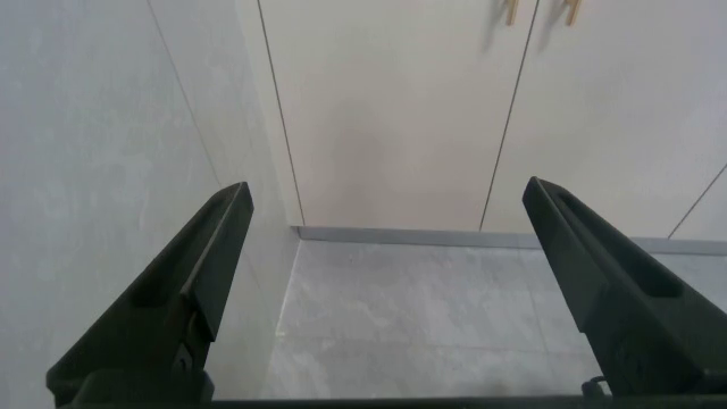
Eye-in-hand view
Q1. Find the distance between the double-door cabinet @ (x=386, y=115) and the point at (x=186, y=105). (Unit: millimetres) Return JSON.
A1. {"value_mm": 326}

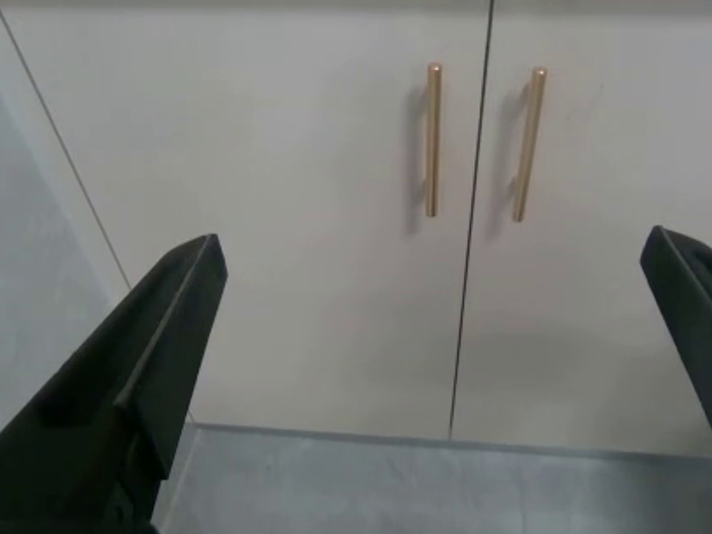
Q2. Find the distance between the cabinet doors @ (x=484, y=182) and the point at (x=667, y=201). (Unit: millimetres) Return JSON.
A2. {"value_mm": 170}

